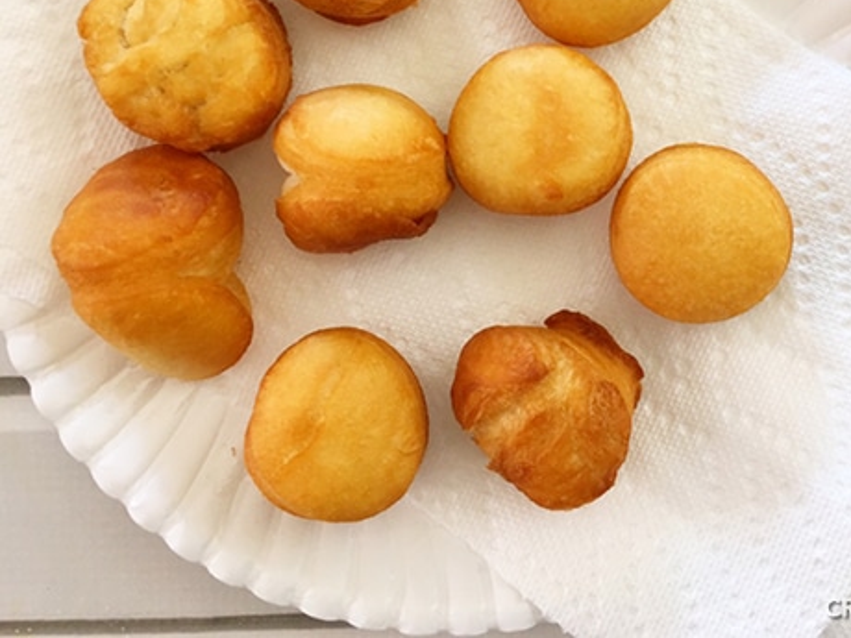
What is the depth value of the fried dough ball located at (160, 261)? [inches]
13.3 inches
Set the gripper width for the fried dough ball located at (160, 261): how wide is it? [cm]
4.3 centimetres
